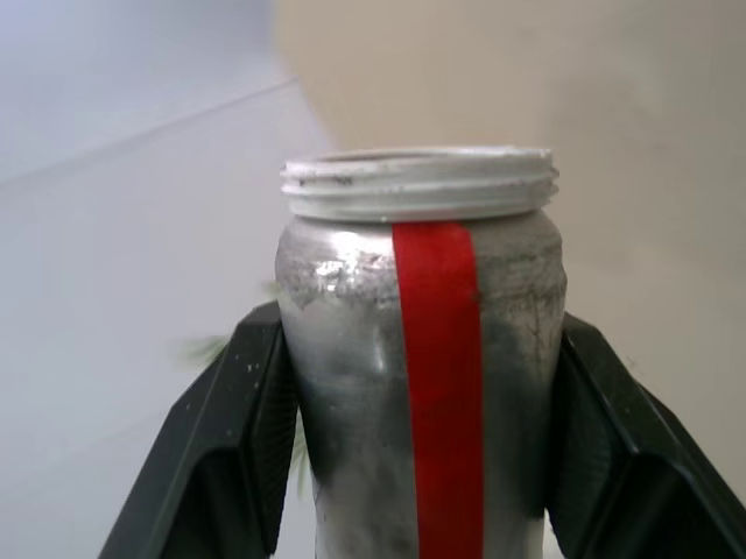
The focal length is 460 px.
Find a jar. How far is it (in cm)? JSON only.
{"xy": [422, 384], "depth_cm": 6.0}
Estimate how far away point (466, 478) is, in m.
0.07
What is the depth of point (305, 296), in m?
0.07
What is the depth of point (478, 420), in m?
0.06
